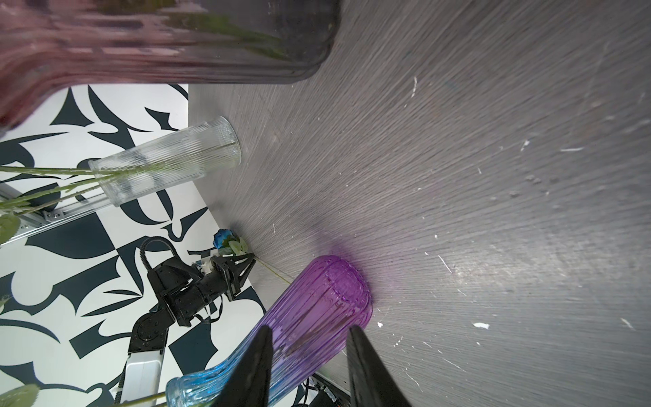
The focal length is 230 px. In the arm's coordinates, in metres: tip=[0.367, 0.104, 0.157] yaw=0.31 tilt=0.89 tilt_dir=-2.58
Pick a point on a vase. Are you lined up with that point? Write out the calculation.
Vase: pixel (179, 157)
Where the gripper would land, going straight down: (456, 197)
Error right in the image ≈ -0.357 m
Error up in the image ≈ -0.071 m (measured parallel to the ground, though from here the point appears above the landing spot)
Image right, in the arm's axes = (cos(yaw), sin(yaw)) = (cos(0.31), sin(0.31)) = (0.952, 0.305)
Image up, in the arm's axes = (-sin(yaw), cos(yaw)) = (-0.305, 0.952)
Move = error right · image right + error up · image up = -0.357 · (0.952, 0.305) + (-0.071) · (-0.305, 0.952) = (-0.318, -0.176) m
New position = tip + move = (0.367, 0.104) + (-0.318, -0.176) = (0.049, -0.072) m
Length of the move = √((-0.318)² + (-0.176)²) = 0.363 m
Lined up (within 0.02 m)? 0.363 ≥ 0.02, so no
